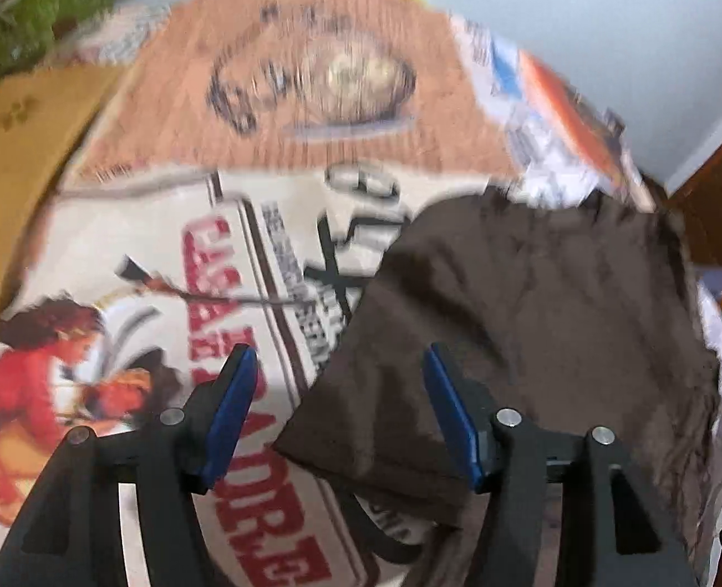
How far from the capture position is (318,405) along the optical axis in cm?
15.7

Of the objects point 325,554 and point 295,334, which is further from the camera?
point 295,334

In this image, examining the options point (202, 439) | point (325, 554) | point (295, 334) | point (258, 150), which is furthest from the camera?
point (258, 150)

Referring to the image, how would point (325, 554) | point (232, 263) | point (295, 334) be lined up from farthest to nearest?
point (232, 263)
point (295, 334)
point (325, 554)

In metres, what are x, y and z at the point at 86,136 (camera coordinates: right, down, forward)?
(-0.336, -0.186, 0.282)

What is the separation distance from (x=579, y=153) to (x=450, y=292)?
387 mm

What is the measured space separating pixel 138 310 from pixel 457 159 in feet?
0.939

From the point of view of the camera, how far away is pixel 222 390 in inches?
3.42

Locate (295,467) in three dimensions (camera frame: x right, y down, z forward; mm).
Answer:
(-28, 79, 137)

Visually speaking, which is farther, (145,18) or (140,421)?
(145,18)

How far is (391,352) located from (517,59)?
521 mm

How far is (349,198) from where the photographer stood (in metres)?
0.250

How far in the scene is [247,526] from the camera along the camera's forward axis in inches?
4.65

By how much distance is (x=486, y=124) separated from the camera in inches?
12.46

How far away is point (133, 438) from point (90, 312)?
15.1 centimetres

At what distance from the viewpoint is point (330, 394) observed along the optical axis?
0.160m

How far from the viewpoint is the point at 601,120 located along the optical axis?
43.2cm

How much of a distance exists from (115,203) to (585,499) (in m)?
0.320

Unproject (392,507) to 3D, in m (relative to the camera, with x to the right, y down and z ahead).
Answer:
(0.016, 0.098, 0.132)

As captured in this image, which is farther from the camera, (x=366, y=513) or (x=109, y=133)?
(x=109, y=133)

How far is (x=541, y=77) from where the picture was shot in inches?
16.12

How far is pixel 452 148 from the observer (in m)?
0.293

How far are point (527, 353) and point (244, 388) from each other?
0.471 ft
